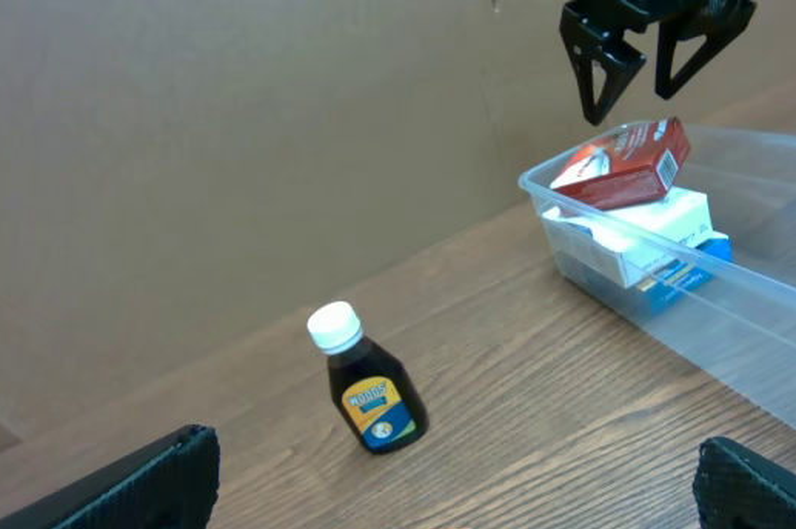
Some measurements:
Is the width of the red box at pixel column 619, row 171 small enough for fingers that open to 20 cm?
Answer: yes
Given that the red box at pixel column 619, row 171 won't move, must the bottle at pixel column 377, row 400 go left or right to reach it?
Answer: right
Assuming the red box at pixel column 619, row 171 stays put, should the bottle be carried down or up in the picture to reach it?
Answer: up
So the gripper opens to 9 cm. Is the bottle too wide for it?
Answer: no
